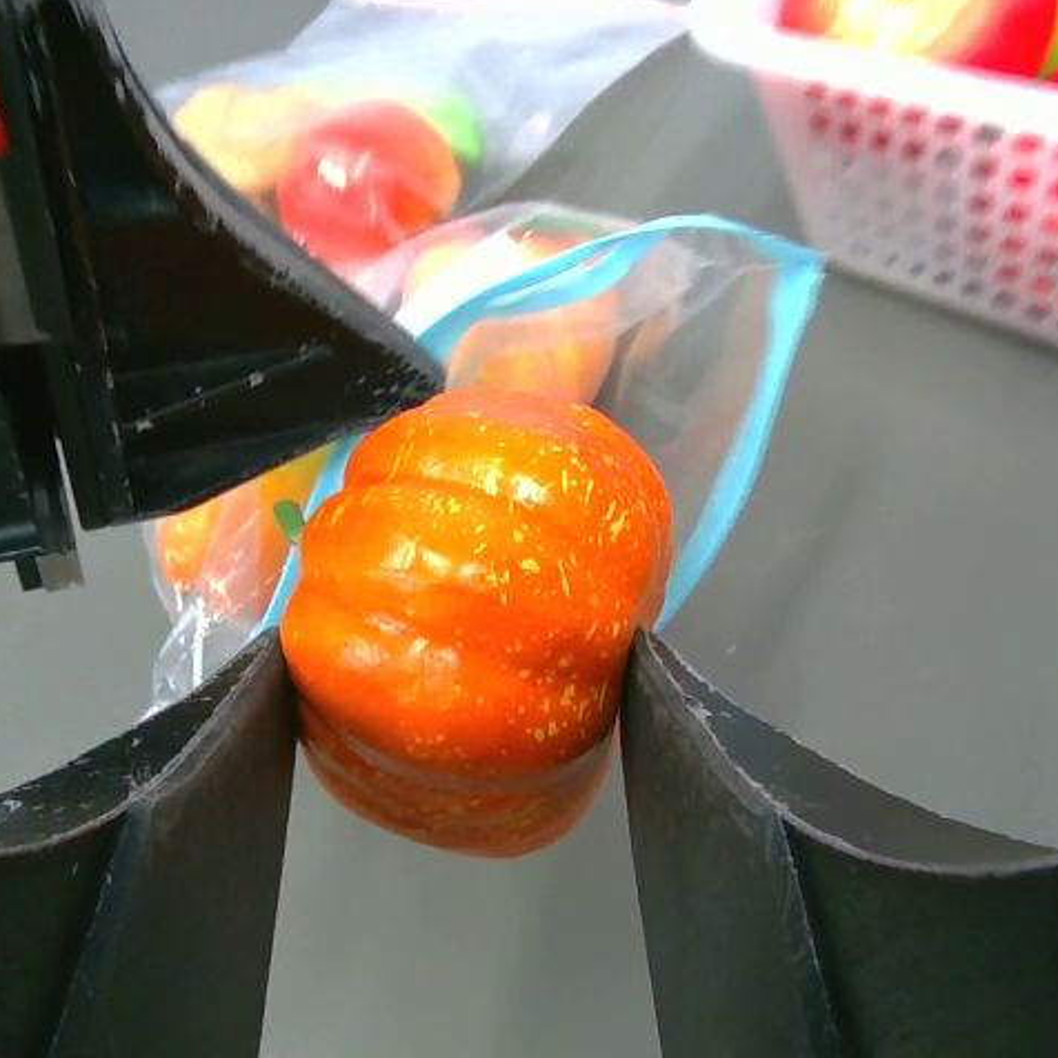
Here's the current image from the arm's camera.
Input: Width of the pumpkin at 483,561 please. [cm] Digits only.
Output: 5
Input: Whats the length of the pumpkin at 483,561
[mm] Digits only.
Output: 72
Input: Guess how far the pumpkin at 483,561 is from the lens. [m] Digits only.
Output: 0.12
